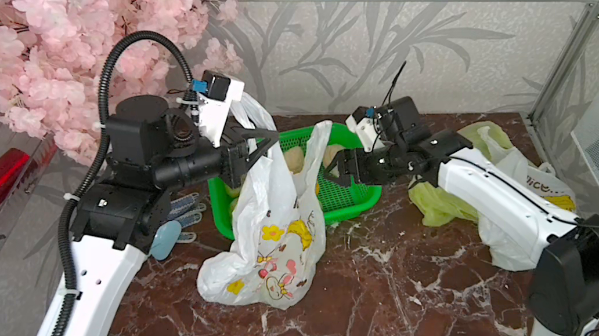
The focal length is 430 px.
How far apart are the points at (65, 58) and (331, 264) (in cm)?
64.1
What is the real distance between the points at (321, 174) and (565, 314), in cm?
49.3
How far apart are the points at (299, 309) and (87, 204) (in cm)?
53.8
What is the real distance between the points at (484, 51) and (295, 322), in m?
0.820
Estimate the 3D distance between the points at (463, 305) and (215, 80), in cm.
69.2
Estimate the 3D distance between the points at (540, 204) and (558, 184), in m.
0.521
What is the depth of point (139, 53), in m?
0.710
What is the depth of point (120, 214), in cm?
45.2
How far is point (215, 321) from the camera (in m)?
0.865
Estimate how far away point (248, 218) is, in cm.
65.8
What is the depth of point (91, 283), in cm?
42.3
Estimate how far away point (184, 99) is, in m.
0.527
